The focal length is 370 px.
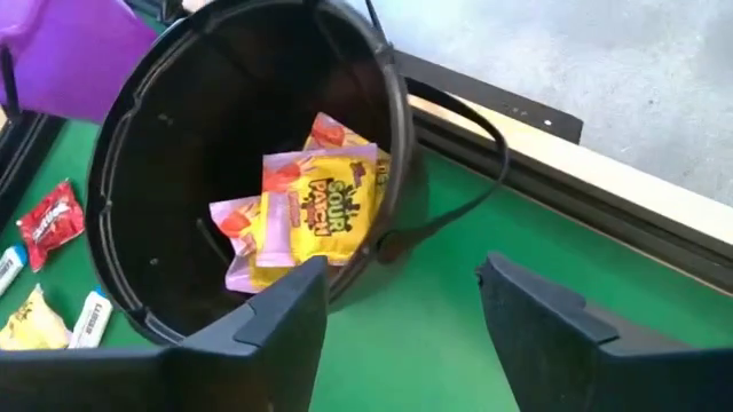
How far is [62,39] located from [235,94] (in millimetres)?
162

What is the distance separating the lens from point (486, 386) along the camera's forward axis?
0.23 meters

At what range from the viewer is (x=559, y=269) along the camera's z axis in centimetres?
23.3

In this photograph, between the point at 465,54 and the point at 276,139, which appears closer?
the point at 276,139

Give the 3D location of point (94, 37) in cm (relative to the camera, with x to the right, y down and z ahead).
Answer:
(-23.1, -14.1, 30.4)

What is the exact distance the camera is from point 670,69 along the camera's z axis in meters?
0.92

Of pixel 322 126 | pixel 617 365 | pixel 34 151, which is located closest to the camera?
pixel 617 365

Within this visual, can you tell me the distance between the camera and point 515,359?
8.4 cm

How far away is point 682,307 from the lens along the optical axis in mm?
208

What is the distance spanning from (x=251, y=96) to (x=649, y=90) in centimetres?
105.0

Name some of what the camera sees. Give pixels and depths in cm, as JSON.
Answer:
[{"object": "black bucket", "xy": [172, 126], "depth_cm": 22.9}, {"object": "yellow Sour Patch packet", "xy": [315, 212], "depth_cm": 24.6}]

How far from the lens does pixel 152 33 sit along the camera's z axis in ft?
1.21

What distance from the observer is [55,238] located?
1.307 feet

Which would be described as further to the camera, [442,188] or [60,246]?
[60,246]

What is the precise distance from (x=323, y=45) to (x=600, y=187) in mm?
180

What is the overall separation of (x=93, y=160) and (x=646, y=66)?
1.17 metres

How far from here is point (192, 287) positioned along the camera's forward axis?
21.8 centimetres

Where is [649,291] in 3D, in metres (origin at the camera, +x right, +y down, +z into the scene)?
(0.161, 0.049, 0.215)
